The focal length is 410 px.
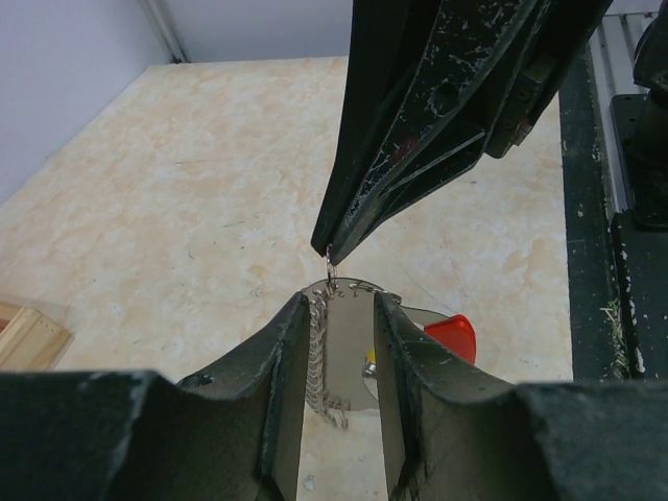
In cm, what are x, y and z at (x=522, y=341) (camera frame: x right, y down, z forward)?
(13.9, 6.9, 30.9)

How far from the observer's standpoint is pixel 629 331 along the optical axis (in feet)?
0.998

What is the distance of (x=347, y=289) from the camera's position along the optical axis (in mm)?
172

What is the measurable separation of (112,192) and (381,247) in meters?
0.373

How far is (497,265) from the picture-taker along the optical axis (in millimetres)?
355

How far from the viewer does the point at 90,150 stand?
0.609m

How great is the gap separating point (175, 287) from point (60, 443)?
402mm

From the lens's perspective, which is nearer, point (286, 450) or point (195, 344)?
point (286, 450)

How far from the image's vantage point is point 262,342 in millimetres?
97

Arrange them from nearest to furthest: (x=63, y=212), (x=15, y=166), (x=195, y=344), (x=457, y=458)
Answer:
1. (x=457, y=458)
2. (x=195, y=344)
3. (x=63, y=212)
4. (x=15, y=166)

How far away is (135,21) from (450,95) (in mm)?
829

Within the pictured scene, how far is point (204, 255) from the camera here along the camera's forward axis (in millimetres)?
427

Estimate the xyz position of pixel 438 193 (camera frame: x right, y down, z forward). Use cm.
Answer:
(10.3, -5.9, 42.2)

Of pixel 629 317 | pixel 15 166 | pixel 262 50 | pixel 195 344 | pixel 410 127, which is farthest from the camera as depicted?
pixel 262 50

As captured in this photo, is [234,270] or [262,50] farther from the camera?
[262,50]

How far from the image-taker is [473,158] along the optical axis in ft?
0.562

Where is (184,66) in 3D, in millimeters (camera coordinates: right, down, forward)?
(-285, -340, 744)

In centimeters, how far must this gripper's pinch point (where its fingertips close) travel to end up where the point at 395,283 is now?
21.9

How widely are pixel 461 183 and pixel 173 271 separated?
0.313m

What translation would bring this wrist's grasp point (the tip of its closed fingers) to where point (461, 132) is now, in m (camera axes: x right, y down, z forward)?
(0.045, -0.064, 0.004)

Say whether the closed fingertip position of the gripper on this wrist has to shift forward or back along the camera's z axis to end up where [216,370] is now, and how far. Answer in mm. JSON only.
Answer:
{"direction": "back", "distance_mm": 70}

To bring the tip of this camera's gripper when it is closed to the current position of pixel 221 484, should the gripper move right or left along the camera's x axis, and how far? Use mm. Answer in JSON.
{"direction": "left", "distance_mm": 17}

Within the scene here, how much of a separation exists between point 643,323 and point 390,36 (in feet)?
0.986

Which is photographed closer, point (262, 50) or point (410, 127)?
point (410, 127)

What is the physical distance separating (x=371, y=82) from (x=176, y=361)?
30.9 cm

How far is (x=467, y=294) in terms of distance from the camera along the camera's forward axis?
343 millimetres

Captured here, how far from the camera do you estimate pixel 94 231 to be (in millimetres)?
486
